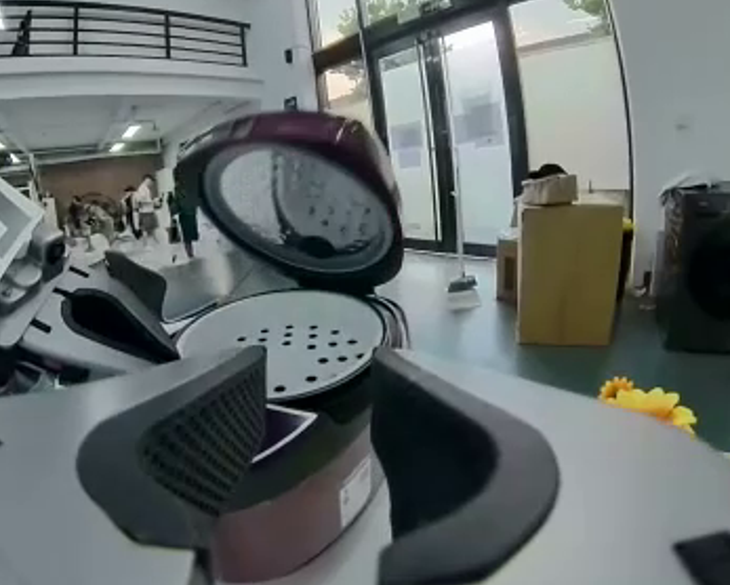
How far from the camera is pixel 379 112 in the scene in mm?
3316

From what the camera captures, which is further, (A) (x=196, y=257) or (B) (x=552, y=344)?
(A) (x=196, y=257)

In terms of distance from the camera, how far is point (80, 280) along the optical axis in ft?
0.632

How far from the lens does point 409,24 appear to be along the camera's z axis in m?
2.610

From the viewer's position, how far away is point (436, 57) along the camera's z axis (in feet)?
8.763

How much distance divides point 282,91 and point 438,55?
2.343 metres

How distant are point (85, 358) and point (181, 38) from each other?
5.128m

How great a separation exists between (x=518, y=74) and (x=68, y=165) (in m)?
8.821

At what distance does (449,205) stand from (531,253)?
5.791 feet

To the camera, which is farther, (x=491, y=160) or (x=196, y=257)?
(x=196, y=257)

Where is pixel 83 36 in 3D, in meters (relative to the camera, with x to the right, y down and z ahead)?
(-3.482, -2.903, 2.133)

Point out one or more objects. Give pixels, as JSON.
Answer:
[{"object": "raised lid", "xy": [289, 196]}]

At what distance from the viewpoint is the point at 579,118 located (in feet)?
7.280

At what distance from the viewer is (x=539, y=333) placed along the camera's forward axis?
1899 mm

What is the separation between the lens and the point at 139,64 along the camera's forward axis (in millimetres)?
2629

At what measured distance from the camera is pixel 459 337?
2.139 meters

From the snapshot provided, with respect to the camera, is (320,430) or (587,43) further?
(587,43)

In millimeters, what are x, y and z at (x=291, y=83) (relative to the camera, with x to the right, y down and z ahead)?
(-984, -2848, 3656)
